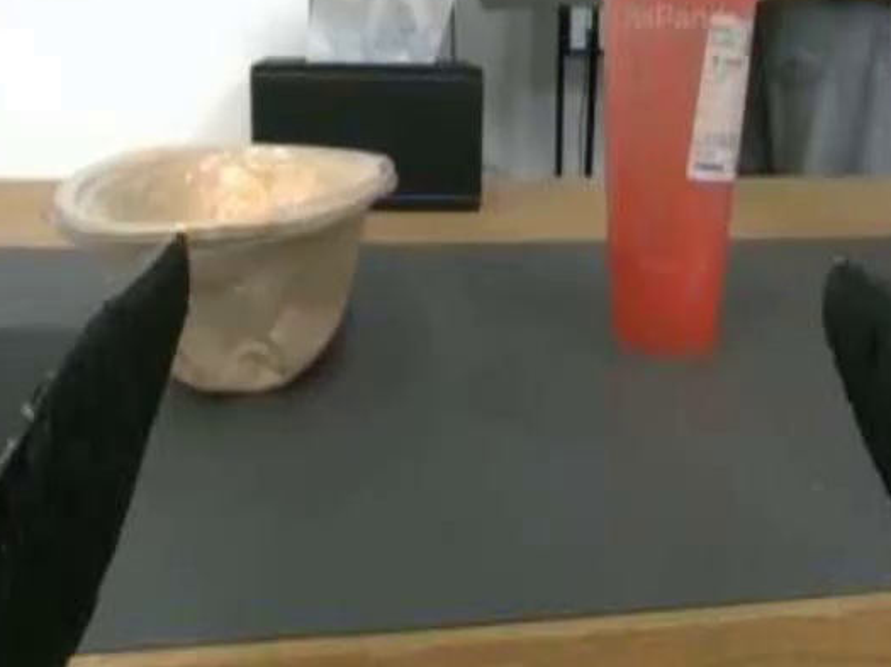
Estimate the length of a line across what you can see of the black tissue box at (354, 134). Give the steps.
Actual size ≈ 19.2 cm
Opposite edges: (252, 132), (481, 137)
Size in the image = √((481 − 252)² + (137 − 132)²) = 229 px
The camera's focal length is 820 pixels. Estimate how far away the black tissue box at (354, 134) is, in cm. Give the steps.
Distance = focal length × actual size ÷ size in the image = 820 × 19.2 ÷ 229 = 68.8 cm
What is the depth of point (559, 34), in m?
2.755
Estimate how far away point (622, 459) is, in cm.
33.3
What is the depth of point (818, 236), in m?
0.656
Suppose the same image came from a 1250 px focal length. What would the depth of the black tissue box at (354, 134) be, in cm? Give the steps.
Distance = focal length × actual size ÷ size in the image = 1250 × 19.2 ÷ 229 = 104.8 cm
